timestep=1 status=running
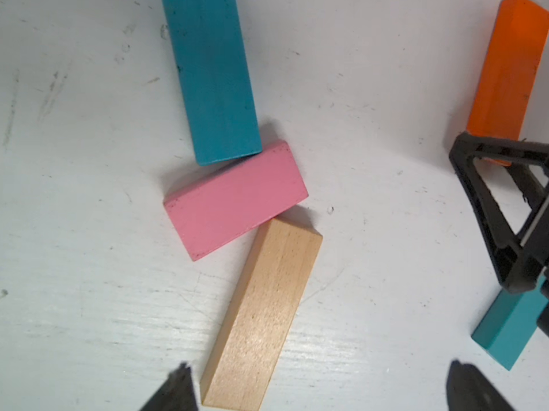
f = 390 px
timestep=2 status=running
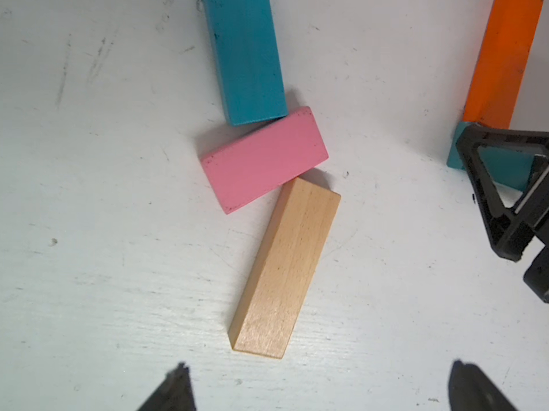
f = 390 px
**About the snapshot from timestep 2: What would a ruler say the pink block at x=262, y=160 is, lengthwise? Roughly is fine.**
6 centimeters end to end.

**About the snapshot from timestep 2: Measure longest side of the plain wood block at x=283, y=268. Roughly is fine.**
Maybe 9 centimeters.

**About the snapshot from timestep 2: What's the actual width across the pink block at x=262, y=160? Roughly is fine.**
It's about 3 centimeters across.

